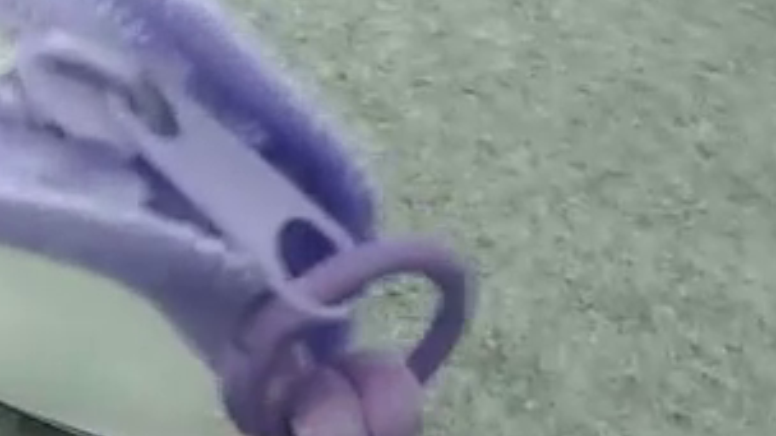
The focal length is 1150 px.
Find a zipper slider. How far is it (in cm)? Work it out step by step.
Location: (85, 87)
Opposite edges: (26, 41), (322, 259)
Size in the image = sqrt((322 - 26)**2 + (259 - 41)**2) = 368 px
Real size ~ 3.3 cm
Distance = focal length * real size / size in the image = 1150 * 3.3 / 368 = 10.3 cm
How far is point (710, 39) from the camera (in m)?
0.354
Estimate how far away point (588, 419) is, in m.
0.277
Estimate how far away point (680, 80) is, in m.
0.344
